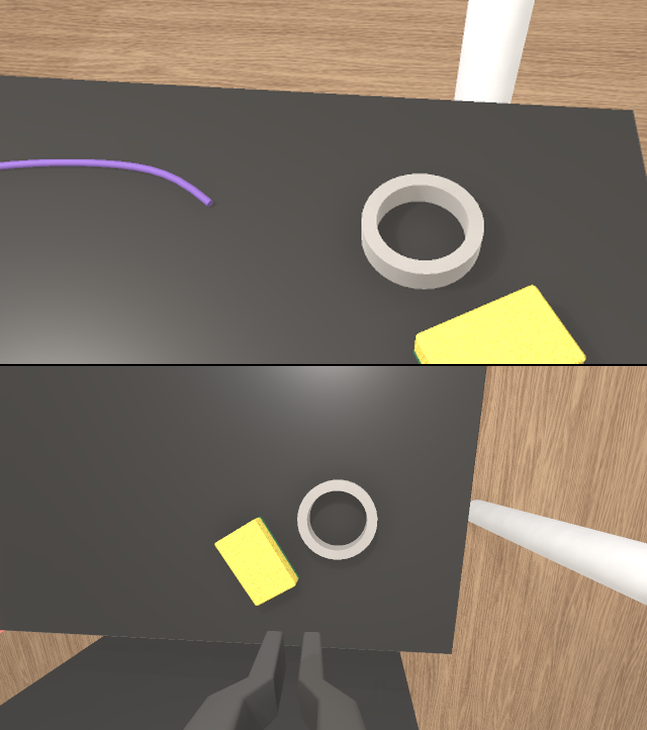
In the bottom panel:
[INFO] the spot at pixel (392,520) distance from the sponge at pixel (257,561): 18.5 centimeters
[INFO] viewer distance to the sponge at pixel (257,561): 39.1 centimeters
[INFO] sensor-to-spot at pixel (392,520) distance: 39.0 centimeters
[INFO] nearer item, the spot at pixel (631,506) vs the spot at pixel (396,608): The spot at pixel (396,608)
[INFO] 3D dist the spot at pixel (396,608) to the spot at pixel (112,695): 80.8 centimeters
[INFO] the spot at pixel (112,695) vs the spot at pixel (272,525) nearer: The spot at pixel (272,525)
